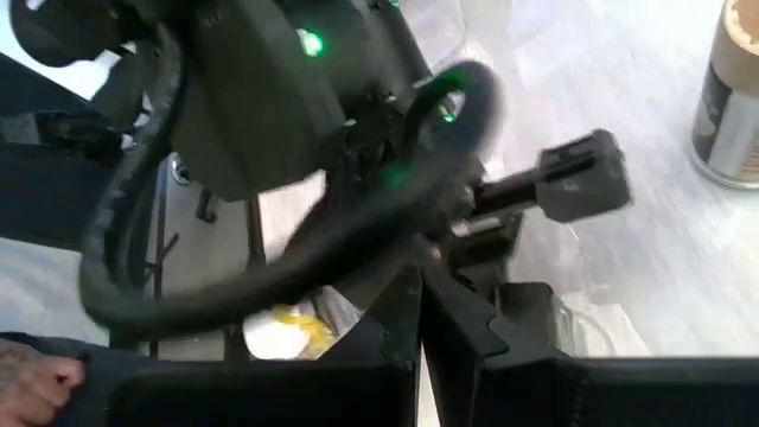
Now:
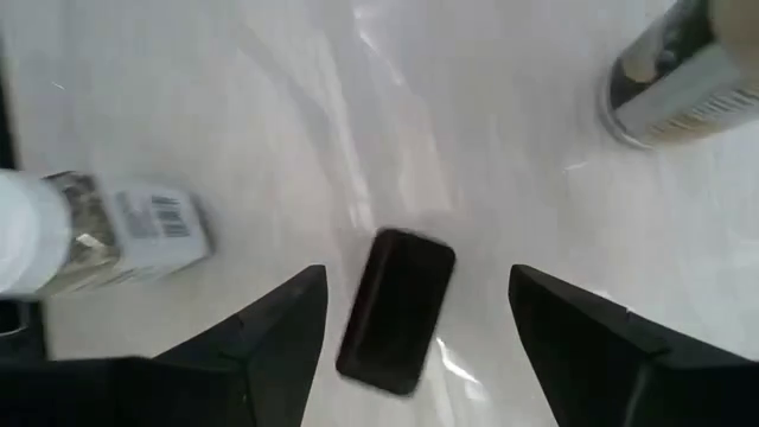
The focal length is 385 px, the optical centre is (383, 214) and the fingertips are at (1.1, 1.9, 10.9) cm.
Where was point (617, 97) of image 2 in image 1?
[703, 153]
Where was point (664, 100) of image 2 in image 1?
[734, 141]
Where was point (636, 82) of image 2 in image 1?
[707, 136]
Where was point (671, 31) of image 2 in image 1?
[707, 94]
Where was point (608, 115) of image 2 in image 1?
[706, 170]
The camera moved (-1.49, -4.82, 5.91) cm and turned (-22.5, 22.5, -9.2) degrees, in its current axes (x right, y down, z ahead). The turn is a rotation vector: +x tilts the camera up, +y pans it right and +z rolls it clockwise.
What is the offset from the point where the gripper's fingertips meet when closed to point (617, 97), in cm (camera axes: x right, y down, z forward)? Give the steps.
Match in image 1: (703, 153)
Lens distortion: small
Corrected for the turn = (703, 153) rotated by (22.5, -22.5, 9.2) degrees = (538, 50)
Disparity in x = 538 − 617 = -79 px
Pixels from centre = 538 − 383 = 155 px
Depth = (focal length × move right − pixels from centre × move ahead) ÷ disparity = (385 × (-1.49) − 155 × 5.91) ÷ (-79) = (-573.65 − 916.05) ÷ (-79) = -1489.7 ÷ (-79) = 18.9 cm
Right of the camera = (x − centre x) × depth ÷ focal length = (617 − 383) × 18.9 ÷ 385 = 11.5 cm
Down from the camera = (y − centre y) × depth ÷ focal length = (97 − 214) × 18.9 ÷ 385 = -5.7 cm
From the fingertips = (right, down, depth) − fingertips = (11.5, -5.7, 18.9) − (1.1, 1.9, 10.9) = (10.4, -7.6, 8.0) cm
If I closed now, would that point be between the fingertips? no
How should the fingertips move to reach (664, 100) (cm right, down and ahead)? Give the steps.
Match in image 1: (734, 141)
Lens distortion: small
Corrected for the turn = (734, 141) rotated by (22.5, -22.5, 9.2) degrees = (562, 45)
Disparity in x = 562 − 664 = -102 px
Pixels from centre = 562 − 383 = 179 px
Depth = (focal length × move right − pixels from centre × move ahead) ÷ disparity = (385 × (-1.49) − 179 × 5.91) ÷ (-102) = (-573.65 − 1057.89) ÷ (-102) = -1631.54 ÷ (-102) = 16.0 cm
Right of the camera = (x − centre x) × depth ÷ focal length = (664 − 383) × 16.0 ÷ 385 = 11.7 cm
Down from the camera = (y − centre y) × depth ÷ focal length = (100 − 214) × 16.0 ÷ 385 = -4.7 cm
From the fingertips = (right, down, depth) − fingertips = (11.7, -4.7, 16.0) − (1.1, 1.9, 10.9) = (10.6, -6.6, 5.1) cm
If I closed now, would that point be between the fingertips? no
